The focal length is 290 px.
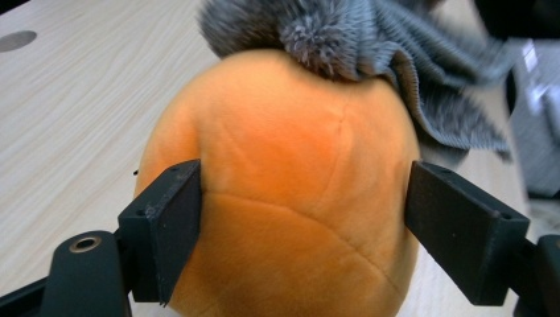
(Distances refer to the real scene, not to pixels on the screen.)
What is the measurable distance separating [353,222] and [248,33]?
89mm

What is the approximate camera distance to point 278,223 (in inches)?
3.27

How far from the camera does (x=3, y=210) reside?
189 millimetres

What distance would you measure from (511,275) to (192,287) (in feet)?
0.274

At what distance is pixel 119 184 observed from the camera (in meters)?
0.197

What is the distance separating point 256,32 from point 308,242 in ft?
0.286

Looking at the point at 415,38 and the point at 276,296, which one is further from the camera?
the point at 415,38

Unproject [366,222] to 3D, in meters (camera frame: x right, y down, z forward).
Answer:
(0.026, 0.019, 0.085)

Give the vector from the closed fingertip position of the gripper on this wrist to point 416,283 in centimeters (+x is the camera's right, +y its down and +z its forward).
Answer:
(6.1, 5.7, 3.3)

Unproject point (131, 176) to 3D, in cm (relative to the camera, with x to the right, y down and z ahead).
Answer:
(-10.4, 1.2, 20.1)

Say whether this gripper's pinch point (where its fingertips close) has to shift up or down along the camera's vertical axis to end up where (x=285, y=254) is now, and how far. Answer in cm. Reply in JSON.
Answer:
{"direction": "down", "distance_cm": 2.0}

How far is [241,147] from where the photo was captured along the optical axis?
0.278 ft

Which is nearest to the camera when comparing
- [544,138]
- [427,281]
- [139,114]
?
[427,281]

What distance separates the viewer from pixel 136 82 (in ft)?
0.887

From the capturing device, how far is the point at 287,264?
0.084 metres

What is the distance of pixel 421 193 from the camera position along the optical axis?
8.5 centimetres

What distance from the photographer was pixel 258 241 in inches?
3.32

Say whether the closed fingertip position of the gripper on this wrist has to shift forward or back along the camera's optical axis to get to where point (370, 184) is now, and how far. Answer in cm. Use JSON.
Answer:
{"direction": "back", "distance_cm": 2.7}

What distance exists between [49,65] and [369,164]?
35.7 centimetres

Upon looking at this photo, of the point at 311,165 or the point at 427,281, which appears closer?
the point at 311,165

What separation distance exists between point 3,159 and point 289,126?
0.254m

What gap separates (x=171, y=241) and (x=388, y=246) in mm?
63

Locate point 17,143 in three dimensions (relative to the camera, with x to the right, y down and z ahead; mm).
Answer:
(-211, -12, 228)

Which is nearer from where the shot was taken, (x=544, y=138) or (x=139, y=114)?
(x=139, y=114)

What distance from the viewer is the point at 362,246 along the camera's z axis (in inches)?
3.34

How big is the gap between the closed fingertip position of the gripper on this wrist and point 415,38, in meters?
0.075

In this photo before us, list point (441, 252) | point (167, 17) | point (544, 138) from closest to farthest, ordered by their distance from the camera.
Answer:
point (441, 252), point (167, 17), point (544, 138)
